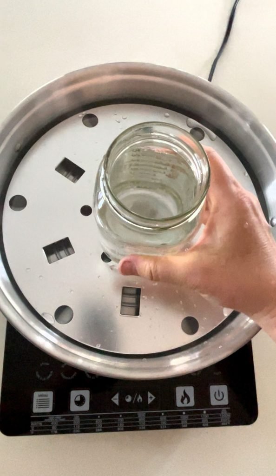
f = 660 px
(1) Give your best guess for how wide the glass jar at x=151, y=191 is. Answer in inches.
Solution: Around 3.5 inches across.
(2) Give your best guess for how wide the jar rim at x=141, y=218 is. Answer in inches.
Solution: Around 3.2 inches across.
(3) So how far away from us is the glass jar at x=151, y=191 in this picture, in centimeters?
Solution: That's 57.5 centimeters.
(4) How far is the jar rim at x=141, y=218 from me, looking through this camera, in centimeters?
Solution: Depth: 48.7 centimeters.
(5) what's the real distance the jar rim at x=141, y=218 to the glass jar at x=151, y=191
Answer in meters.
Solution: Just about 0.091 meters.
